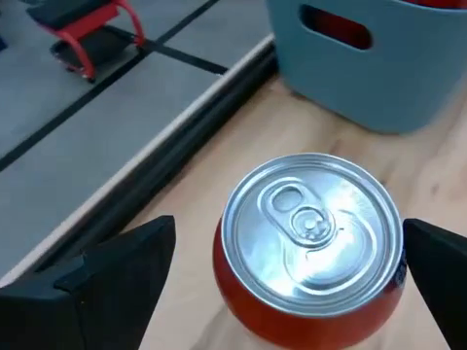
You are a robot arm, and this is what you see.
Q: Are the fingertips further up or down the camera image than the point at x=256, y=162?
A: Down.
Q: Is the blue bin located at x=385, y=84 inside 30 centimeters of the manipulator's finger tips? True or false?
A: true
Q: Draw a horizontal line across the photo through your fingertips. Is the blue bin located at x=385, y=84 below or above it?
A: Above.
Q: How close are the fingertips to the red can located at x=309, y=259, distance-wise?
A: 0.016 meters.
